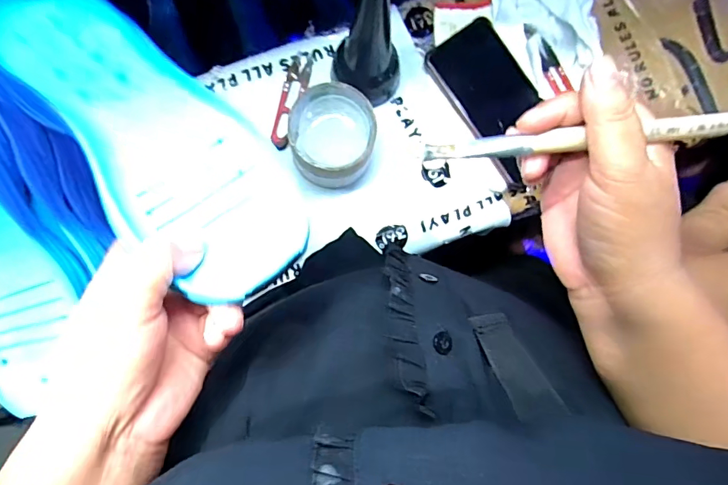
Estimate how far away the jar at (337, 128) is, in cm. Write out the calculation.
Edge pixels: (331, 82), (331, 189)
Actual size ≈ 10.4 cm
Apparent size = 189 − 82 = 107 px
Focal length ≈ 440 px
Distance = focal length × actual size / apparent size = 440 × 10.4 / 107 = 42.8 cm
